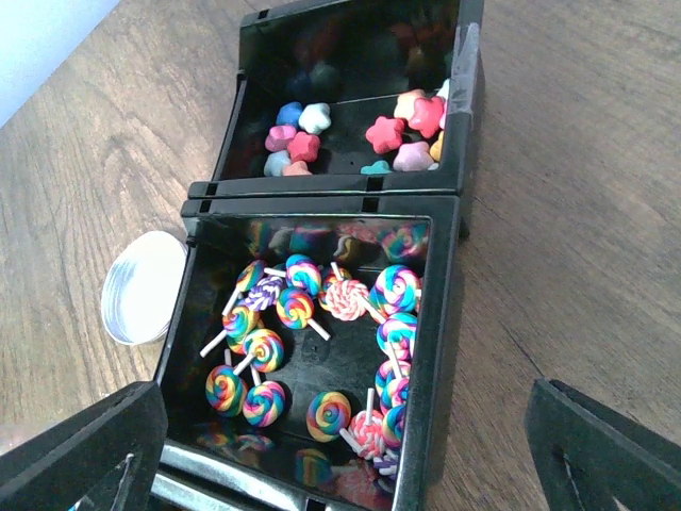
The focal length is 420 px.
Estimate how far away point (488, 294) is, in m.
0.21
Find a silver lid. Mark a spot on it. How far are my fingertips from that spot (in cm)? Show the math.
Where the fingertips would meet: at (345, 405), depth ≈ 9.5 cm
Silver lid: at (143, 281), depth ≈ 32.5 cm
Ahead = object depth - fingertip depth = 32.5 - 9.5 = 23.0 cm
Right of the fingertips ≈ -15.5 cm
Down from the fingertips ≈ -1.4 cm
Total distance = √(ahead² + right² + down²) = √(23.0² + (-15.5)² + (-1.4)²) = 27.8 cm
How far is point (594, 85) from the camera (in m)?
0.22
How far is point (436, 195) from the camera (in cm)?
15.6
